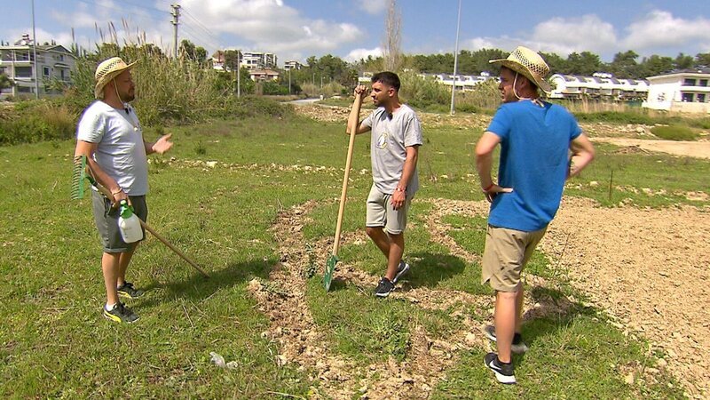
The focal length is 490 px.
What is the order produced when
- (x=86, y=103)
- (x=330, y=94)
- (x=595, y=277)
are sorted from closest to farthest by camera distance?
(x=595, y=277) < (x=86, y=103) < (x=330, y=94)

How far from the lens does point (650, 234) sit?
656 cm

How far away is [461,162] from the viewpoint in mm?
13648

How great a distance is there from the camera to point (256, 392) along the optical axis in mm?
3027

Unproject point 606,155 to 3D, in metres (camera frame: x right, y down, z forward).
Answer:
(8.86, -1.58, 17.23)

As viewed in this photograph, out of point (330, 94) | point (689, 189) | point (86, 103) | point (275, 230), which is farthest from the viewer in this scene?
point (330, 94)

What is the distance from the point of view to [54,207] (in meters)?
7.16

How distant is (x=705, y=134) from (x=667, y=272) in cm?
2766

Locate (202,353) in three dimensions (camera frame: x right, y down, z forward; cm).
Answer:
(-107, 107, 342)

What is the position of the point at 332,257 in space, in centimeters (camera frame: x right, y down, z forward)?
(-20, 51, 438)

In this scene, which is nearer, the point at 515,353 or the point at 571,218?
the point at 515,353

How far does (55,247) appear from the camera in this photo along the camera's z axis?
546cm

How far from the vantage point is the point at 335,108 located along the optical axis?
103ft

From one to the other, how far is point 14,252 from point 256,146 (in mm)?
9863

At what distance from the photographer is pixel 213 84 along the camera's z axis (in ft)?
77.9

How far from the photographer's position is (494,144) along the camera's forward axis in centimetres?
283

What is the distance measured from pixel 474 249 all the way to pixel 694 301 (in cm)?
218

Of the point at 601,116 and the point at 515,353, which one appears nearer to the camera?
the point at 515,353

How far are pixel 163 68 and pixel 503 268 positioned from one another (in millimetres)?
20204

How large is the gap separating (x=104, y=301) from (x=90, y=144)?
144cm

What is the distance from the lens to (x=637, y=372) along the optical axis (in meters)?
3.33

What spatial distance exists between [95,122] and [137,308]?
1552 mm

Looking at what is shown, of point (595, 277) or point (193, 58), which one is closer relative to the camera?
point (595, 277)
